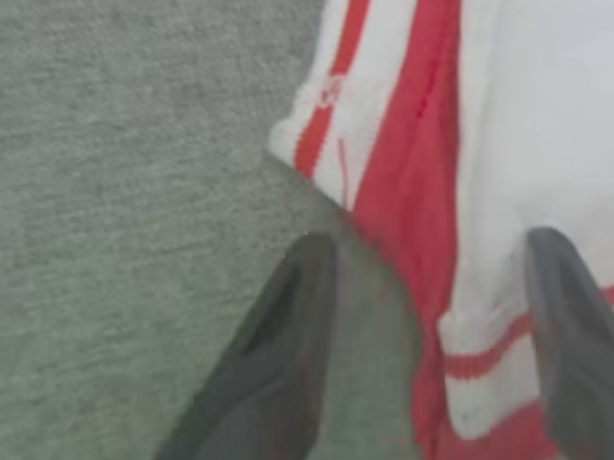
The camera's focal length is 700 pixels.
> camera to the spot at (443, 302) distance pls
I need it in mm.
112 millimeters
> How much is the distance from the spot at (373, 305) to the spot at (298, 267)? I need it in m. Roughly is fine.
0.02 meters
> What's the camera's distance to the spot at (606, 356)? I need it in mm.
76 millimeters
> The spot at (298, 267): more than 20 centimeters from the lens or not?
nope
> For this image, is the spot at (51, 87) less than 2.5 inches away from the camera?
nope
